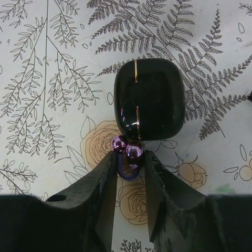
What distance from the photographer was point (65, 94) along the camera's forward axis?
168 millimetres

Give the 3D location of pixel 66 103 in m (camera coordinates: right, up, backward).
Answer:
(-0.043, 0.016, -0.166)

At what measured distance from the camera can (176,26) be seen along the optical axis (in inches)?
6.68

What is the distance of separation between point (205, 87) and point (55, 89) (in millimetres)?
109

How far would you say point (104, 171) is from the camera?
105mm

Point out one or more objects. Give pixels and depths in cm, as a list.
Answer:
- fern-and-flower printed worktop (11, 78): 17.4 cm
- glossy black rounded charging case (150, 99): 13.8 cm

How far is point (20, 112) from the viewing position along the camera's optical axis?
16.9 centimetres

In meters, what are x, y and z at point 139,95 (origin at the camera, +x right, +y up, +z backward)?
(0.009, 0.018, -0.138)

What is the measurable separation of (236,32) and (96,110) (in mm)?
117

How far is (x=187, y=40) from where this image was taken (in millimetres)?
167

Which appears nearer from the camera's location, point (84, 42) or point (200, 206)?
point (200, 206)

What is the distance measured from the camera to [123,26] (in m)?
0.173

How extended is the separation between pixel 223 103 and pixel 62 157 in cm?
11.9

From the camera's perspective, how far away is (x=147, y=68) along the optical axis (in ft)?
0.473

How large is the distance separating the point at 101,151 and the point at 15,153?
6.3 cm

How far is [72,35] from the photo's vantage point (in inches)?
6.94

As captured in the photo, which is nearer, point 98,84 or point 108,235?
point 108,235

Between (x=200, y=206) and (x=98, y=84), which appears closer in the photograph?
(x=200, y=206)
